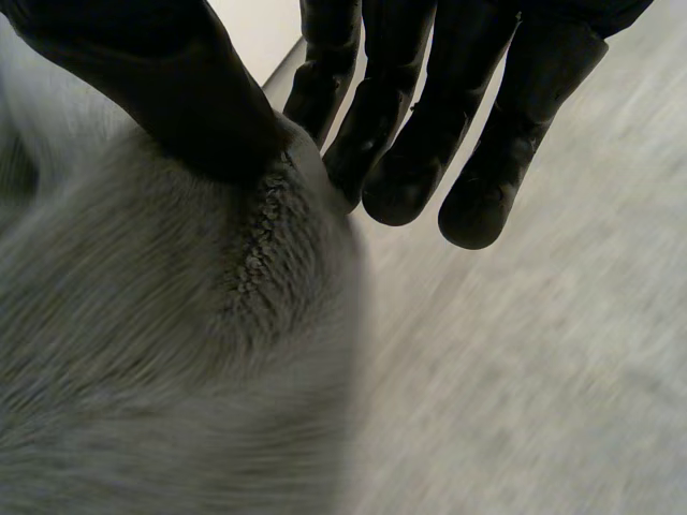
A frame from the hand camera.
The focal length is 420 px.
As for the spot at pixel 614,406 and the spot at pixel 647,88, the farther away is the spot at pixel 647,88.
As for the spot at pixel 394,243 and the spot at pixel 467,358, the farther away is the spot at pixel 394,243.
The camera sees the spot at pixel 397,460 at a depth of 59.9cm.
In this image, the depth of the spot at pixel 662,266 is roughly 56.3cm.
